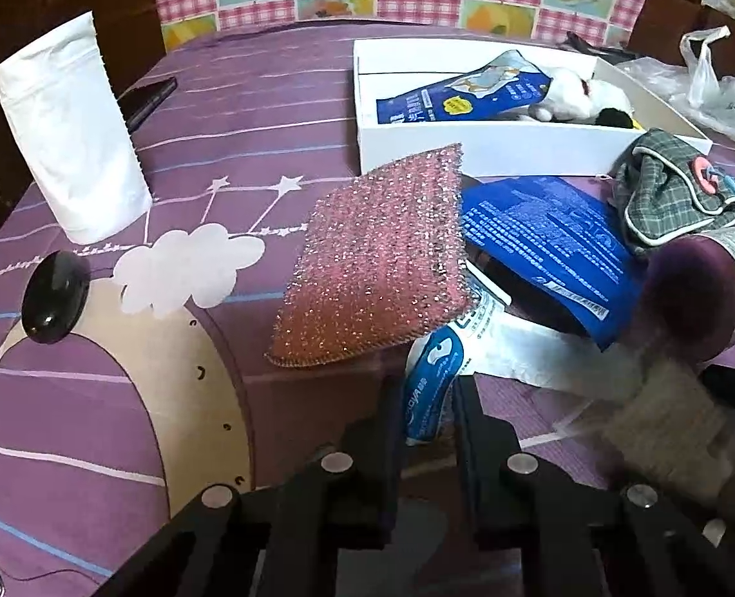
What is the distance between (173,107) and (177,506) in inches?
14.75

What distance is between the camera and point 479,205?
177 millimetres

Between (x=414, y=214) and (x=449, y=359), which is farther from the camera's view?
(x=414, y=214)

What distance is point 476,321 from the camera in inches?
5.56

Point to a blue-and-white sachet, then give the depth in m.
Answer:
[435,386], 0.121 m

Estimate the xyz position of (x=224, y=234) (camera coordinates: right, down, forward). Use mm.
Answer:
(-80, -35, 208)

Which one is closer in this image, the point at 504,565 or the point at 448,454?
the point at 504,565

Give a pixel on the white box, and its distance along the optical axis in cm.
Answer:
[520, 145], 20.7 cm

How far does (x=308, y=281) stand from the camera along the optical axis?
0.148 meters

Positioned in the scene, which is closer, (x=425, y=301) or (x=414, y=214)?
(x=425, y=301)

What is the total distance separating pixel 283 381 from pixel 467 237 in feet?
0.322

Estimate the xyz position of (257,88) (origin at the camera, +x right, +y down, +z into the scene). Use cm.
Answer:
(-11.6, -20.5, 34.4)

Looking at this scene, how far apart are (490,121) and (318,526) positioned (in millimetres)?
230

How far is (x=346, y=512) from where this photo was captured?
0.234 feet

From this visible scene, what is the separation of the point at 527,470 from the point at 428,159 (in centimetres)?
13.1

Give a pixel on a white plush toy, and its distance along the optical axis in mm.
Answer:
(580,94), 208 mm

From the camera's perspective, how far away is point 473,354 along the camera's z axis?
142mm

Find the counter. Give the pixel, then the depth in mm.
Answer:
(212, 123), 302 mm

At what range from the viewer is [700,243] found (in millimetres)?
116

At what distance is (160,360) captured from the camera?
6.31 inches

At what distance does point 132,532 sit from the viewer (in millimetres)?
113

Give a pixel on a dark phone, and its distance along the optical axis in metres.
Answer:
(151,98), 0.344 metres

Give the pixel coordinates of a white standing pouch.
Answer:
(70,135)
